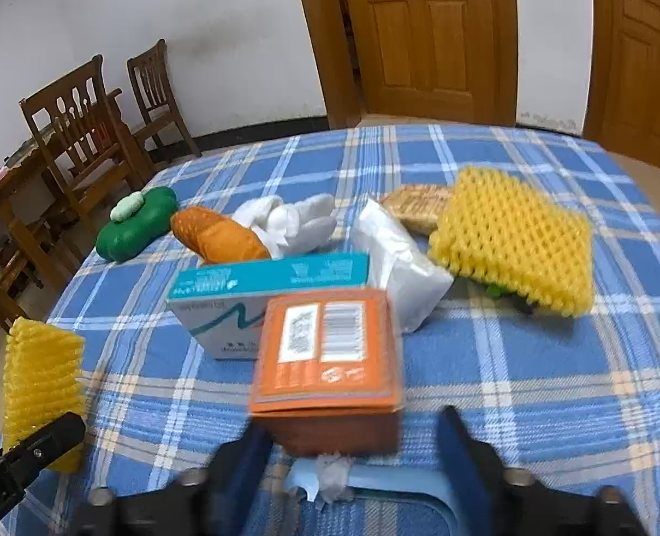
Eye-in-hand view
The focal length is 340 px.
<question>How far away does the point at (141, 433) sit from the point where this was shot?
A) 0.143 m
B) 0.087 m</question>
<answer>A)</answer>
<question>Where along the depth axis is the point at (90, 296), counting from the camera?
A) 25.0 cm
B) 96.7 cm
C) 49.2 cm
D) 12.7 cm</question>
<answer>A)</answer>
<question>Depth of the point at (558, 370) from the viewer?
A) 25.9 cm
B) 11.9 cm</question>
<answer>B)</answer>
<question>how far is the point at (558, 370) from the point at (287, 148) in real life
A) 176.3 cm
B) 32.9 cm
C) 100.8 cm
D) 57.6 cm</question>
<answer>B)</answer>
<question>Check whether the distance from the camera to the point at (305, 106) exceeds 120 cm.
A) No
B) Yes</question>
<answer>B)</answer>
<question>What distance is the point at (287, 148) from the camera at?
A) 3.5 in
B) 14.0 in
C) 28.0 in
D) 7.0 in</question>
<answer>B)</answer>
